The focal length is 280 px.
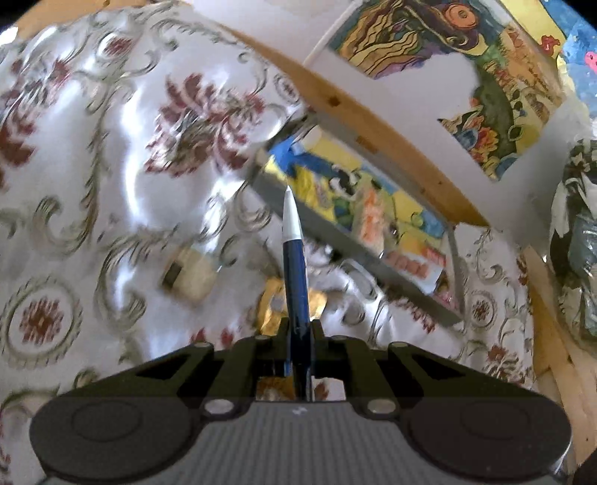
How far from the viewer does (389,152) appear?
50.7 cm

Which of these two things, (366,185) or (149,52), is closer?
(149,52)

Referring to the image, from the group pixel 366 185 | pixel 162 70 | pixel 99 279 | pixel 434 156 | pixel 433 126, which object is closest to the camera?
pixel 99 279

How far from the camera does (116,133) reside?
0.629 feet

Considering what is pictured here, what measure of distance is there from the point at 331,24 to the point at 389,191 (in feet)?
1.219

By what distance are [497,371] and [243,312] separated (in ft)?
1.273

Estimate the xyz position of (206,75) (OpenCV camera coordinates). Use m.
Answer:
(-0.120, -0.233, 0.279)

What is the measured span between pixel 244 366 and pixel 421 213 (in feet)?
1.687

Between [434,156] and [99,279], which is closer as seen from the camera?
[99,279]

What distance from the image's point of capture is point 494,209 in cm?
60.9

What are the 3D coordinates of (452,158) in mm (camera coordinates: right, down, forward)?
(356, -238, 551)

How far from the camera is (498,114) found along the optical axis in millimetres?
458

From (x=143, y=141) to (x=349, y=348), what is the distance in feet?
0.861

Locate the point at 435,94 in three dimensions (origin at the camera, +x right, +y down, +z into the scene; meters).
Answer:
(0.291, -0.356, 0.470)

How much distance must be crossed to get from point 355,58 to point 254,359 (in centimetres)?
58.6

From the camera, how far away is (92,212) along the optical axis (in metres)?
0.182

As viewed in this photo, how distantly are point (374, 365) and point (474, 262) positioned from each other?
18.90 inches

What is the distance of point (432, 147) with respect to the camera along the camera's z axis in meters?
0.546

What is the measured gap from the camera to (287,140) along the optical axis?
352 millimetres

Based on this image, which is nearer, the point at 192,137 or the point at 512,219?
the point at 192,137

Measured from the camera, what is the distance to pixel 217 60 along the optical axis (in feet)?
0.937

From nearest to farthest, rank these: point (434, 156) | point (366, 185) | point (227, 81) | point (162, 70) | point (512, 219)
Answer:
point (162, 70) → point (227, 81) → point (366, 185) → point (434, 156) → point (512, 219)

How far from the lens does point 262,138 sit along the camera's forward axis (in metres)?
0.330
